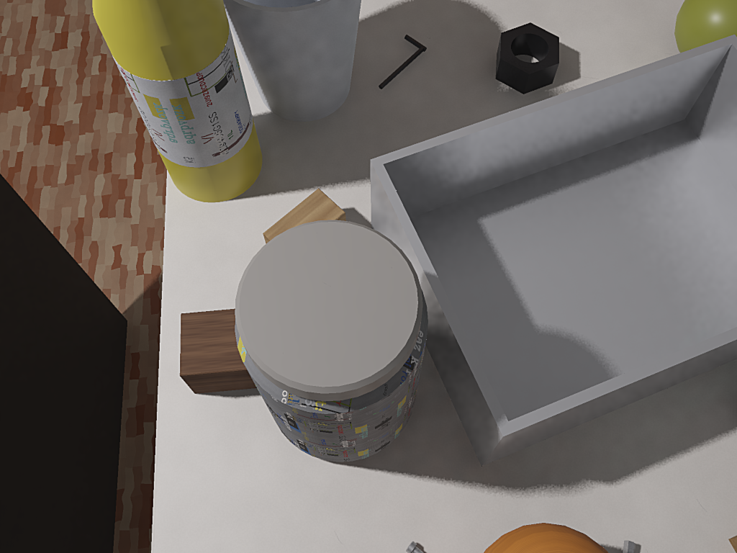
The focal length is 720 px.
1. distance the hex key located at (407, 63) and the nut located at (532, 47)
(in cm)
Approximately 8.6 cm.
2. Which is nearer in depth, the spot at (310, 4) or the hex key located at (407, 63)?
The spot at (310, 4).
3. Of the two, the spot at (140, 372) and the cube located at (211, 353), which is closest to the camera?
The cube located at (211, 353).
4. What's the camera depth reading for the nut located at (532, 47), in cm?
Approximately 49.2 cm.
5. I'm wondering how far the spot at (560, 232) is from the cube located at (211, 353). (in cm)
Approximately 21.8 cm.
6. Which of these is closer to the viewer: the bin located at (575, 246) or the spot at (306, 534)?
The spot at (306, 534).
